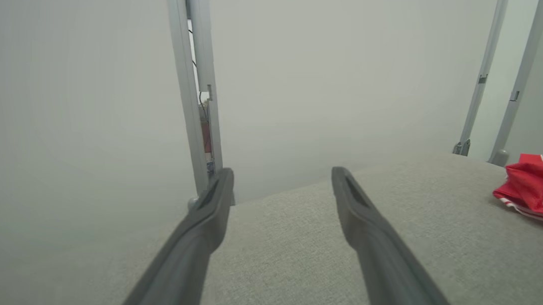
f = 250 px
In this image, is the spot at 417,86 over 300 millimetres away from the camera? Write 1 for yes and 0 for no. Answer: 1
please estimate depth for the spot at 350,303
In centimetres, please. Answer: 19.7
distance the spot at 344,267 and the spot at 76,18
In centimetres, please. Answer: 55.0
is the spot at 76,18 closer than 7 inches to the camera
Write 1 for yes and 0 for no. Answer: 0
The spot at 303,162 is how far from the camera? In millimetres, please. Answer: 720
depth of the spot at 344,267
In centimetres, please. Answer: 23.3
